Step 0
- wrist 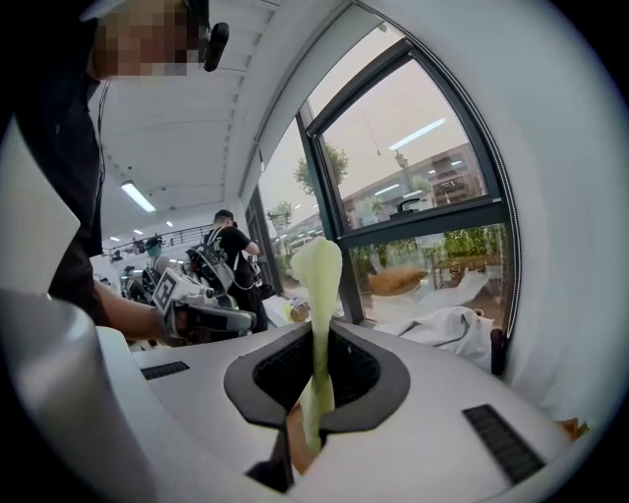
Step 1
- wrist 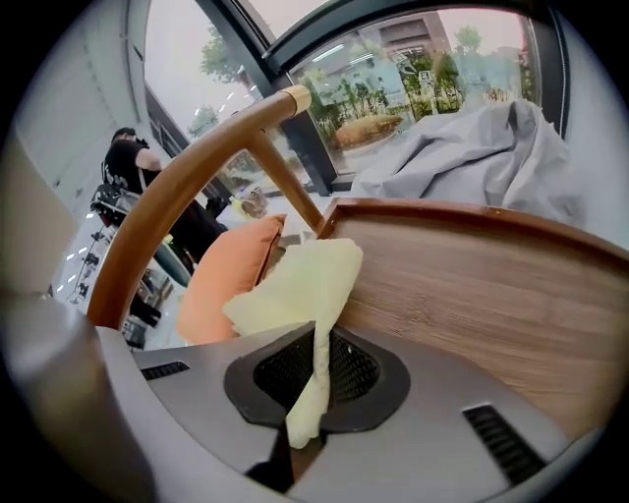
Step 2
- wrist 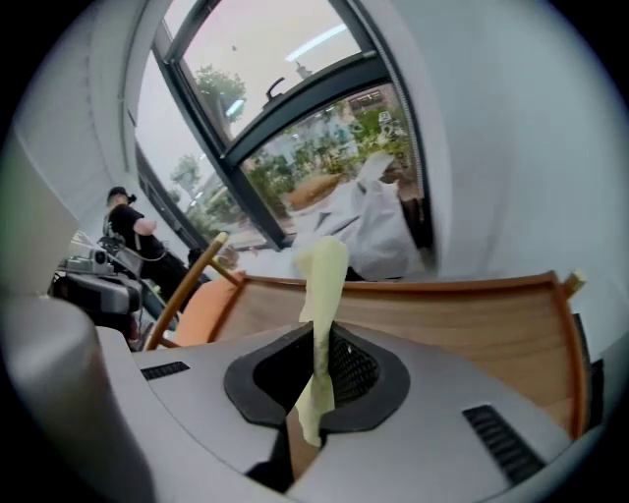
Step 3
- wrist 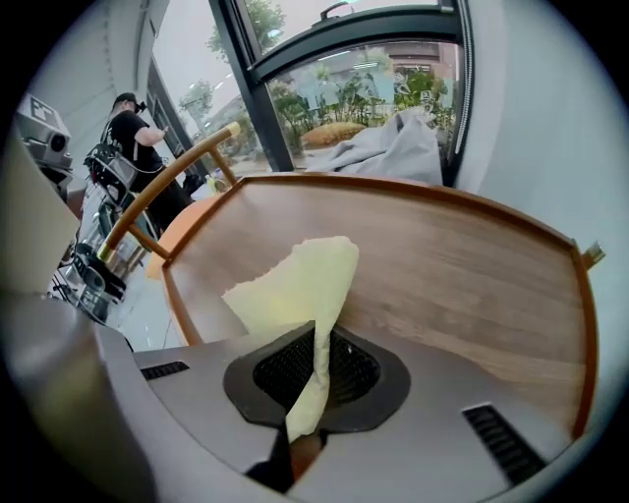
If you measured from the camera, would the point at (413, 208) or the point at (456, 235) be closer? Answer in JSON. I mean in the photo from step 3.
{"result": "point at (456, 235)"}
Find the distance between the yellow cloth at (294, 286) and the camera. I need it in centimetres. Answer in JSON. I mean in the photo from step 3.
{"result_cm": 12.4}
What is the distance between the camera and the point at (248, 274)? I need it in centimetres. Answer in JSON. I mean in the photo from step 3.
{"result_cm": 16.1}
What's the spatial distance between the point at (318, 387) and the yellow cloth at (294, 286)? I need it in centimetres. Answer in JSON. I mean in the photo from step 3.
{"result_cm": 8.4}
